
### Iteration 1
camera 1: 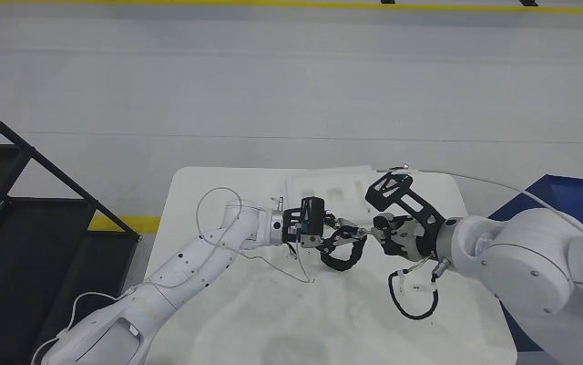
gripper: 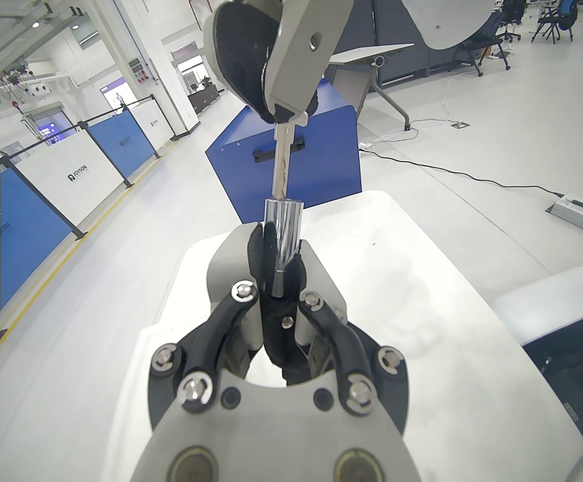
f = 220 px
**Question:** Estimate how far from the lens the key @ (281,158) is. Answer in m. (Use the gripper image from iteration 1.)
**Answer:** 0.11 metres


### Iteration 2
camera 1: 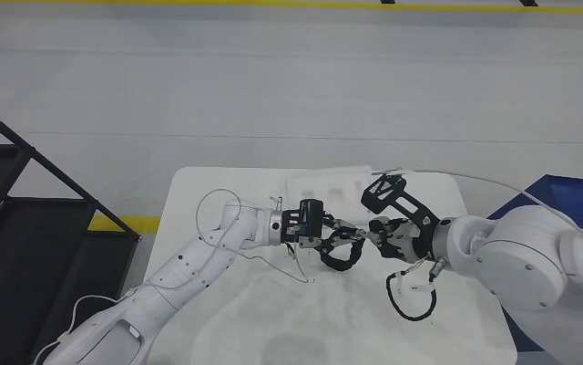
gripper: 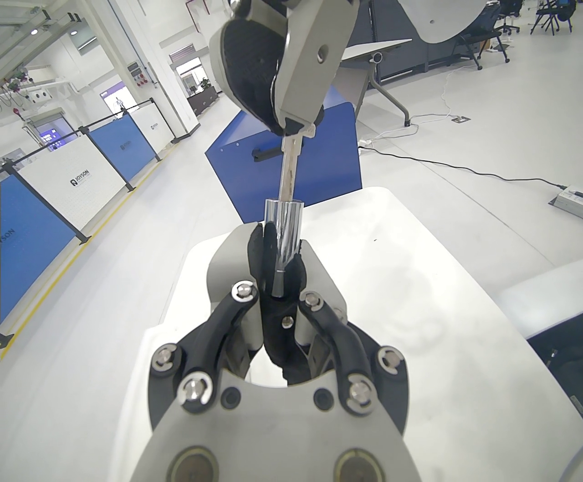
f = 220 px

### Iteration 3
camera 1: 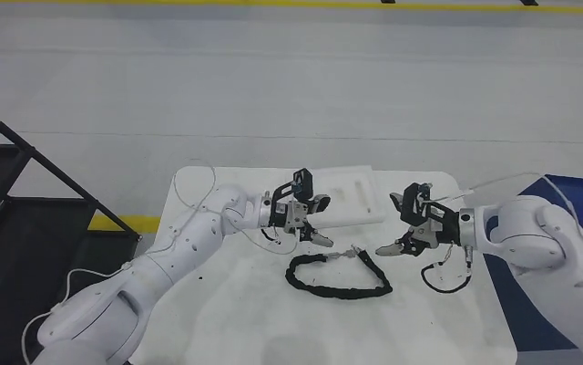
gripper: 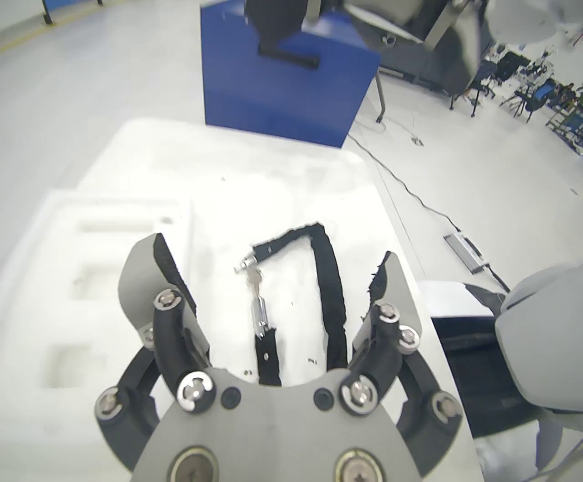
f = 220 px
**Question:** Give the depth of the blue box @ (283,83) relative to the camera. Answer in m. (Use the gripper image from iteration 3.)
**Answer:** 0.52 metres

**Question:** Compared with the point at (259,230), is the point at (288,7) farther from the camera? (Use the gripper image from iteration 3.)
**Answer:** no

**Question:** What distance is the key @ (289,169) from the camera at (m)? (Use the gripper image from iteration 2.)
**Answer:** 0.11 metres

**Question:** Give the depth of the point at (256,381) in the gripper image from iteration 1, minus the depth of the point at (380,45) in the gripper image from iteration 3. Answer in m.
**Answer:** -1.42 metres

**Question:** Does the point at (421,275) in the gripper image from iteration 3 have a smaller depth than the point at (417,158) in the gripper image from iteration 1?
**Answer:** yes

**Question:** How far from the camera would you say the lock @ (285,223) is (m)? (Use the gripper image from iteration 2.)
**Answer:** 0.11 metres

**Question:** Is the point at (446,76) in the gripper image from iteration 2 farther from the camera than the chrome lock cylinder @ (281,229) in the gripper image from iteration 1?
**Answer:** yes

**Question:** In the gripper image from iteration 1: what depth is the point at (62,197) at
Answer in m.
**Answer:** 2.68 metres

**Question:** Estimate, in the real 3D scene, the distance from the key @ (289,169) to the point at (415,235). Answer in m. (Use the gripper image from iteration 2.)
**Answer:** 0.42 metres

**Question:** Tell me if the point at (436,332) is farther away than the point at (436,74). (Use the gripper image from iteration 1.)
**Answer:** no

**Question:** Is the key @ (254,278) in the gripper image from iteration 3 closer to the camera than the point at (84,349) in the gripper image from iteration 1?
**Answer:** yes

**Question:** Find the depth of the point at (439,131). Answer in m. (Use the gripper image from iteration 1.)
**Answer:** 2.00 metres

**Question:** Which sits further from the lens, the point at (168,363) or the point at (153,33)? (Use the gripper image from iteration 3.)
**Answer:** the point at (153,33)

